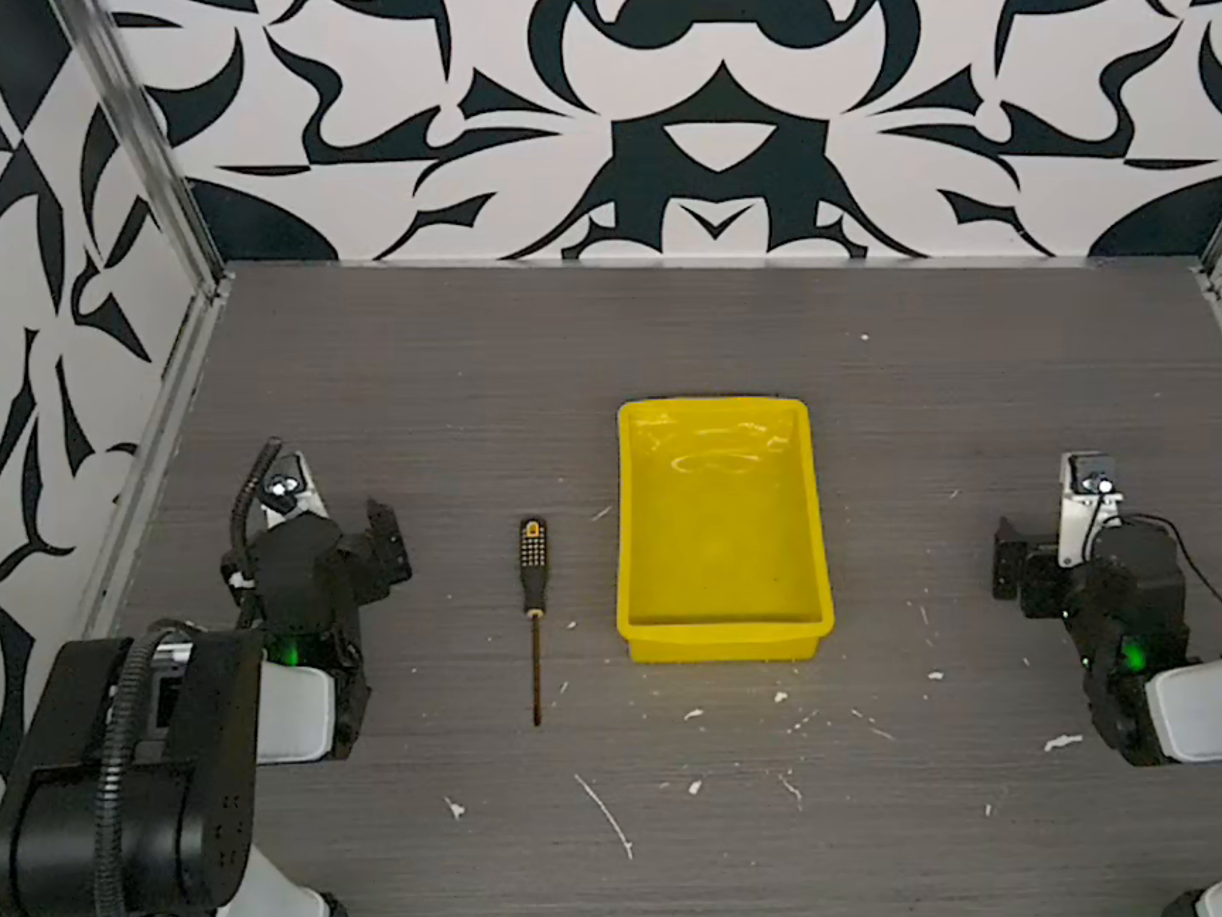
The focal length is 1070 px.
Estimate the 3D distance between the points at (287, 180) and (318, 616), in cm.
63.8
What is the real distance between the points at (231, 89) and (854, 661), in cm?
83.6
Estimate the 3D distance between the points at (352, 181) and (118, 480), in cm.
40.0
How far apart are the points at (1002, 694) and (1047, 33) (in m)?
0.633
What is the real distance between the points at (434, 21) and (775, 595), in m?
0.639
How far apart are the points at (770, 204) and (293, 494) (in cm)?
63.8
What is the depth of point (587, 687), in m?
0.921
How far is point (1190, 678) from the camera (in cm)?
66.9
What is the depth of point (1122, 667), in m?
0.753
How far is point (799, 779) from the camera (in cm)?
87.0
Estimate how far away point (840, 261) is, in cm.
127.9
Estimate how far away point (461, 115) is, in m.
1.134
